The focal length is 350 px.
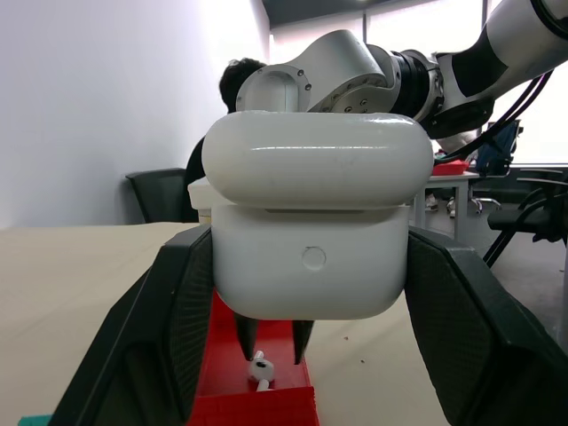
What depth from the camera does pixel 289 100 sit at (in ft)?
0.75

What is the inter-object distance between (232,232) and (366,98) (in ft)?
0.62

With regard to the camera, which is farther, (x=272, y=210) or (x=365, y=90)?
(x=365, y=90)

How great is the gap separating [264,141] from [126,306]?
43mm

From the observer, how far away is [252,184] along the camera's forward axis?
0.08 meters

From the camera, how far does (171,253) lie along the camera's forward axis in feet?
0.25

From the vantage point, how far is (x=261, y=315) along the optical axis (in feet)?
0.29

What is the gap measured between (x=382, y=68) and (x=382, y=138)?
19.9 centimetres

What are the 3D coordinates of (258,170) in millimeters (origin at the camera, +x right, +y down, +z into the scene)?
(-5, -9, 76)

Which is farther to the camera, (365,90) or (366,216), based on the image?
(365,90)

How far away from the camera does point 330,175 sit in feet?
0.25

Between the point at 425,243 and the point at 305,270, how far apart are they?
0.095 feet

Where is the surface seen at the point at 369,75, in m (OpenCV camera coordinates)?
(0.054, -0.087, 0.220)

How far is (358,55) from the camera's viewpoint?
219mm

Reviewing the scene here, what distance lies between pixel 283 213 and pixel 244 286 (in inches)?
0.81

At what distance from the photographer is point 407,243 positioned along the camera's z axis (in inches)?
3.51

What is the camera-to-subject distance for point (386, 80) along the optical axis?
0.787 feet

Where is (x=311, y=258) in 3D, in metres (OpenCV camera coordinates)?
(0.007, 0.011, 0.085)

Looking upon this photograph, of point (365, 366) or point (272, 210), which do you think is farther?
point (365, 366)

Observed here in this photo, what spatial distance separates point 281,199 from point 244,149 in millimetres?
14

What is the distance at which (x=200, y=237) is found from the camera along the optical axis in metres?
0.09
